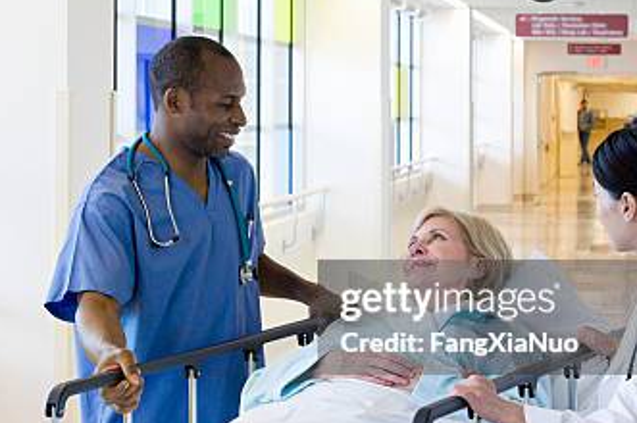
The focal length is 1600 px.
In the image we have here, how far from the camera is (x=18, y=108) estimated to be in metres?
5.30

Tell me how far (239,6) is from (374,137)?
6.45 ft

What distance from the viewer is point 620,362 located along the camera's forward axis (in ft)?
10.1

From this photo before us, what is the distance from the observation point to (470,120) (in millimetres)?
20975

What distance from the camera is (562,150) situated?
44494 mm

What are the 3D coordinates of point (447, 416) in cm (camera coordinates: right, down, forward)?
(28, 44, 349)

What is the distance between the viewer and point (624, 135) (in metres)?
3.01

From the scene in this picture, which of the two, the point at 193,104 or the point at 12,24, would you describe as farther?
the point at 12,24

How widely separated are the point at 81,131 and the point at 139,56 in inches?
143

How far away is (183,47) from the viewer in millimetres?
3625

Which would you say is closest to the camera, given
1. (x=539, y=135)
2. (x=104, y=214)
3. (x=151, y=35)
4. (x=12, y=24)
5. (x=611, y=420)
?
(x=611, y=420)

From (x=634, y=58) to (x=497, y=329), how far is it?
27.3 meters

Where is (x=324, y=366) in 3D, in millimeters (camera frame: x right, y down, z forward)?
(13, 367, 3807)

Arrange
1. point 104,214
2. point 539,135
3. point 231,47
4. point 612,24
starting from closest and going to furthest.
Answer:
point 104,214 < point 231,47 < point 612,24 < point 539,135

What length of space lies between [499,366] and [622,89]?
1958 inches

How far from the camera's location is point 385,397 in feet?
11.9

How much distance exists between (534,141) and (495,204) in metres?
4.85

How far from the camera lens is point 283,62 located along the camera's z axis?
1274cm

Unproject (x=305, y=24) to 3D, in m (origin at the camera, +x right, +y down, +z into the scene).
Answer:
(-0.11, -1.52, 12.97)

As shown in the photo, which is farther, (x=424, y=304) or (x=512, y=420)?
(x=424, y=304)

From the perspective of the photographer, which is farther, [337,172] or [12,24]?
[337,172]

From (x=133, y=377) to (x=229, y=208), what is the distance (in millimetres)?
819

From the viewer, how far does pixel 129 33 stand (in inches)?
343
